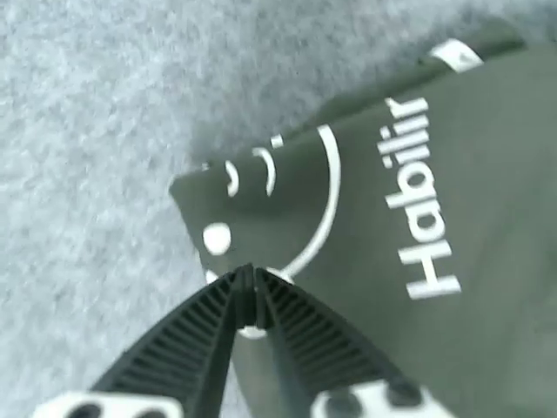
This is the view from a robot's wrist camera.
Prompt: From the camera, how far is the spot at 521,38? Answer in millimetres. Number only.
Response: 164

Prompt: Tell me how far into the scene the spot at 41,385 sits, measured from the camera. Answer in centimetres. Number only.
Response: 19.4

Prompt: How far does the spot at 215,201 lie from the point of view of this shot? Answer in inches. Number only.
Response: 6.6

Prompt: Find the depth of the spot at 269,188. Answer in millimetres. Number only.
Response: 167

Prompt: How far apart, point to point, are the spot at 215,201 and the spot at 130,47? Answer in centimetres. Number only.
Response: 8.2

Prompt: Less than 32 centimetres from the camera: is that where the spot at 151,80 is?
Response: Yes.

